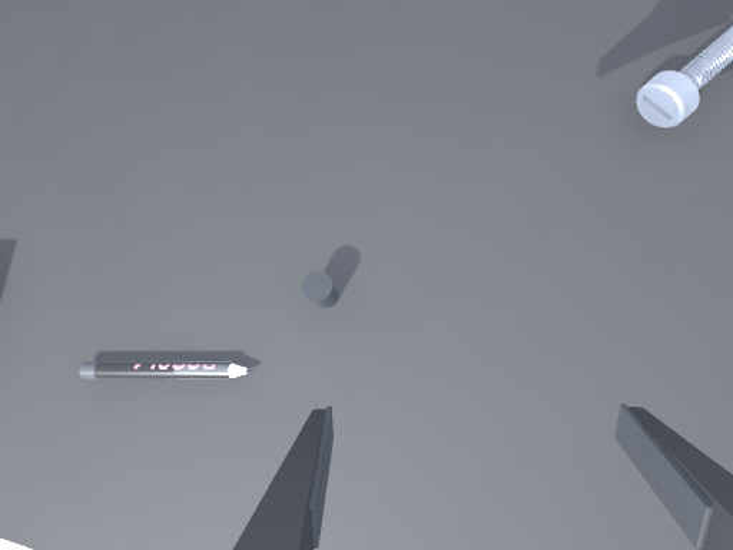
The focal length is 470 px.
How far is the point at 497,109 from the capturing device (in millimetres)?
383

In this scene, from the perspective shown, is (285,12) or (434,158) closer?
(434,158)

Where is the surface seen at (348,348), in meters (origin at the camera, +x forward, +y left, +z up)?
(0.351, 0.013, -0.055)

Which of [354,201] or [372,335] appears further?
[354,201]

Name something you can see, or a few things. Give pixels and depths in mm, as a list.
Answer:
- marker (161,370): 352 mm
- cap (321,290): 335 mm
- bolt (682,89): 326 mm

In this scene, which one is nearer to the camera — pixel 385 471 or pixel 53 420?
pixel 385 471

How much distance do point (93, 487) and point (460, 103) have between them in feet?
1.359

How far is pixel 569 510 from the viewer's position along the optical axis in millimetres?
305

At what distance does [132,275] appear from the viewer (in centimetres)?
39.0

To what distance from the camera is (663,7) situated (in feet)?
1.263

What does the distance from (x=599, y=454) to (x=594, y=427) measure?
17 mm

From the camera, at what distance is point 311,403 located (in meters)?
0.344

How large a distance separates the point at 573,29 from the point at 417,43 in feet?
0.426

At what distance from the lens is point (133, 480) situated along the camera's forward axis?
34.8 centimetres

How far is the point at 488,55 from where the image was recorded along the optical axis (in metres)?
0.396

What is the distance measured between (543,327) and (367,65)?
26.5 centimetres

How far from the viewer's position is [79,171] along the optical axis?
0.423 m

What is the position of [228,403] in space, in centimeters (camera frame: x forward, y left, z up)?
(35.3, 10.4, -9.7)
